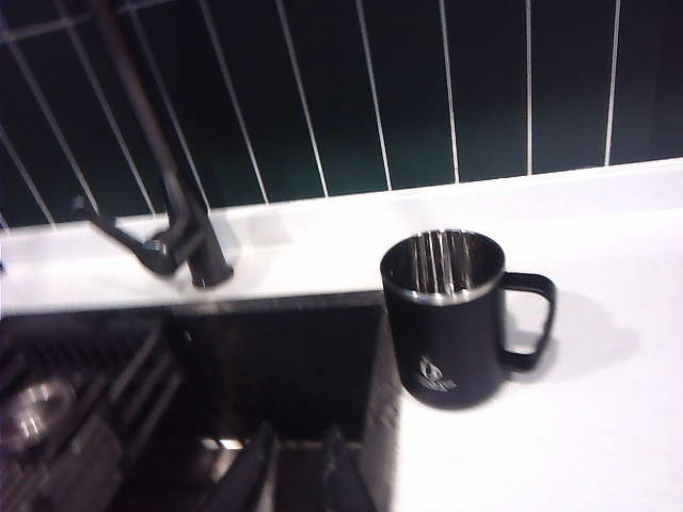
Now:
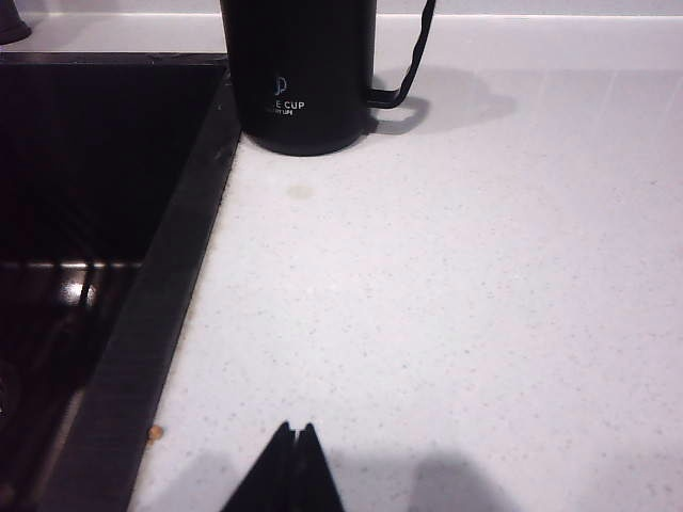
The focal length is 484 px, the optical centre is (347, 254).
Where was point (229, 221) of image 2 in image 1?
[405, 487]
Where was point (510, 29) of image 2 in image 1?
[627, 234]
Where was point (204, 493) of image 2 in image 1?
out of view
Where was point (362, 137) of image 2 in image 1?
[500, 386]
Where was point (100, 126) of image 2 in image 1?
[286, 348]
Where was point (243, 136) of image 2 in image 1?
[404, 388]
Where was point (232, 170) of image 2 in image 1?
[398, 428]
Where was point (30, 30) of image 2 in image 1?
[233, 269]
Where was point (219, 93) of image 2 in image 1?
[380, 339]
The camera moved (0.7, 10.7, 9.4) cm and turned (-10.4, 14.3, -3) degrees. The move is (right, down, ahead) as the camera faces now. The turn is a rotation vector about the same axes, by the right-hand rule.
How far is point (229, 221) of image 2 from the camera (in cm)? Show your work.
Same point in image 1: (405, 487)
Lens distortion: small
Corrected for the turn = (405, 487) rotated by (10.4, -14.3, 3) degrees = (274, 386)
Parallax in y = 386 − 221 = 165 px
Pixels from centre = 386 − 254 = 132 px
Depth = (focal length × move down − pixels from centre × move ahead) ÷ parallax = (484 × 10.7 − 132 × 9.4) ÷ 165 = (5178.8 − 1240.8) ÷ 165 = 3938 ÷ 165 = 23.9 cm
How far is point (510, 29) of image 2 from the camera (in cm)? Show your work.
Same point in image 1: (627, 234)
Lens distortion: small
Corrected for the turn = (627, 234) rotated by (10.4, -14.3, 3) degrees = (490, 161)
Parallax in y = 161 − 29 = 132 px
Pixels from centre = 161 − 254 = -93 px
Depth = (focal length × move down − pixels from centre × move ahead) ÷ parallax = (484 × 10.7 − (-93) × 9.4) ÷ 132 = (5178.8 − (-874.2)) ÷ 132 = 6053 ÷ 132 = 45.9 cm
